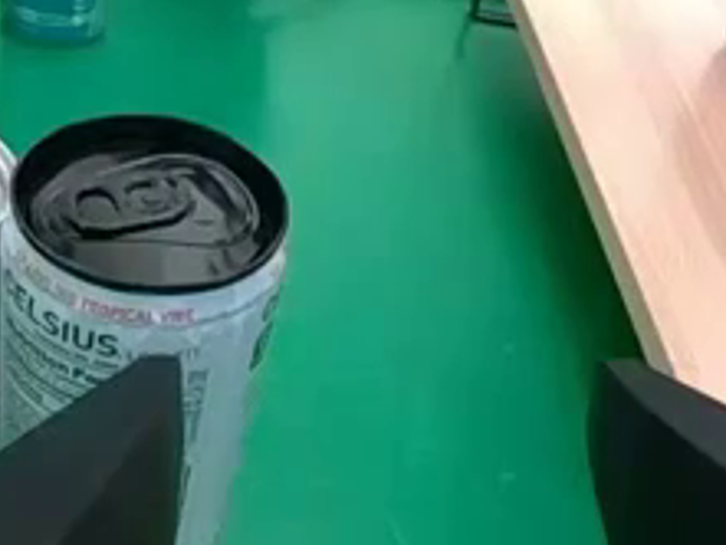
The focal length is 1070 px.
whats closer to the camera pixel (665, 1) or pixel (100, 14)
Pixel (100, 14).
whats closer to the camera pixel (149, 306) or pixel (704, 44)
Pixel (149, 306).
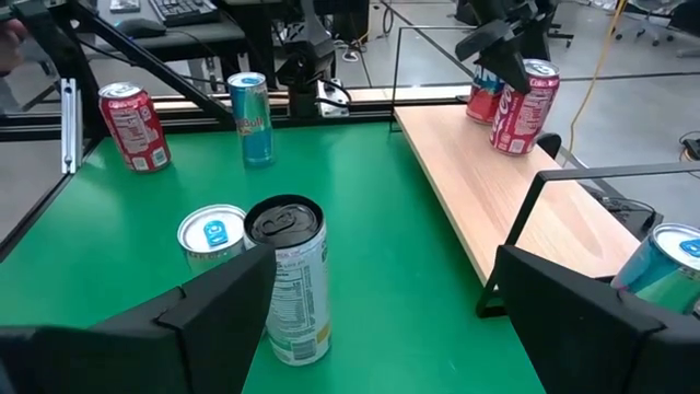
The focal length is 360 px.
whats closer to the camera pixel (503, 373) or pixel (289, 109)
Pixel (503, 373).
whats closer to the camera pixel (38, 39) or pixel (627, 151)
Pixel (38, 39).
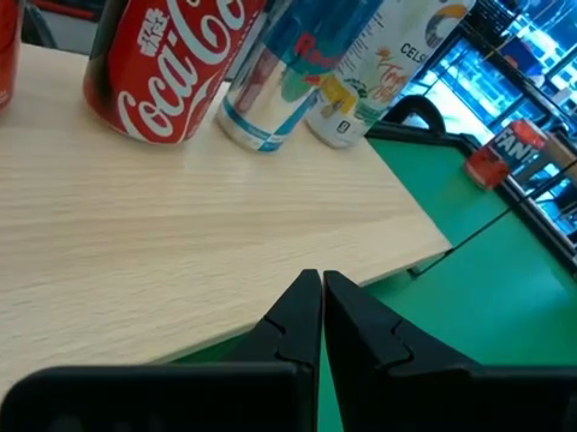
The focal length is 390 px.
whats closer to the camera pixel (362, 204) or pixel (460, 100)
Pixel (362, 204).
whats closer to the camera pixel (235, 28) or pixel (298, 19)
Pixel (235, 28).
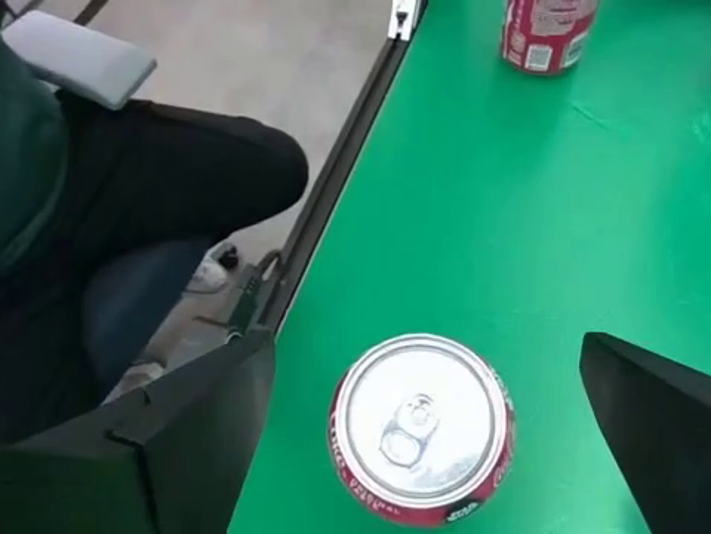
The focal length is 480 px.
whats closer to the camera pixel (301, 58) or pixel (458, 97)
Pixel (458, 97).
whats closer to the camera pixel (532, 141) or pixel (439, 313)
Pixel (439, 313).
